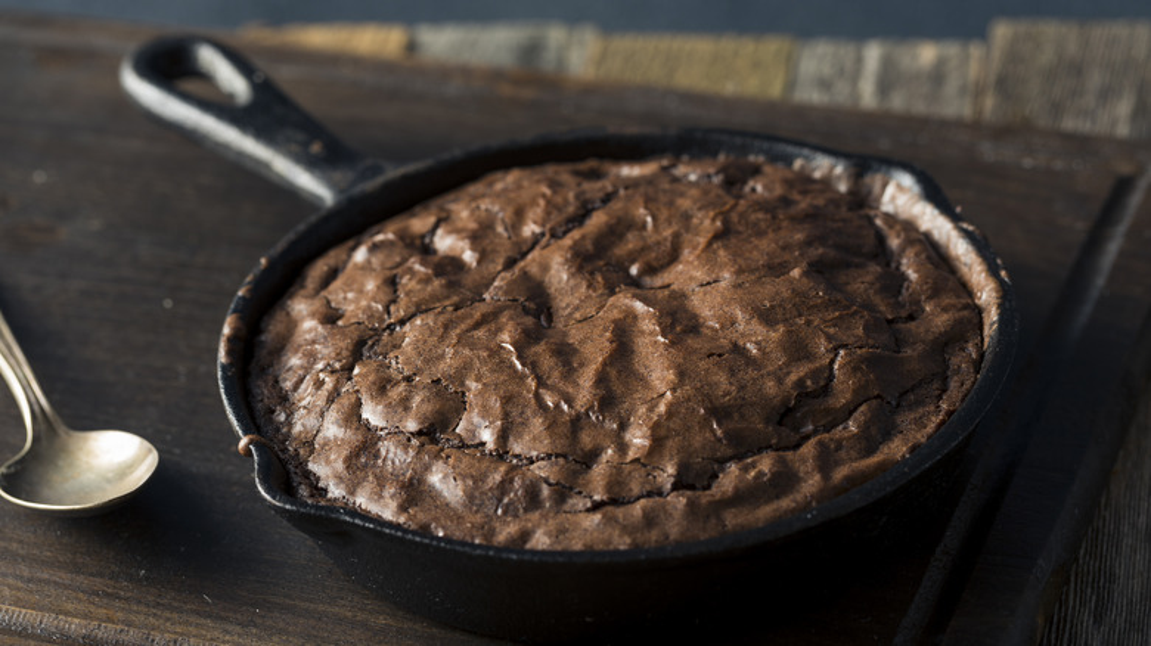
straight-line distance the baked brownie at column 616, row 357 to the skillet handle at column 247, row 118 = 19.4 cm
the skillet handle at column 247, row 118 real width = 3.0 cm
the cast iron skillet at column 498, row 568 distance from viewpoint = 41.9 cm
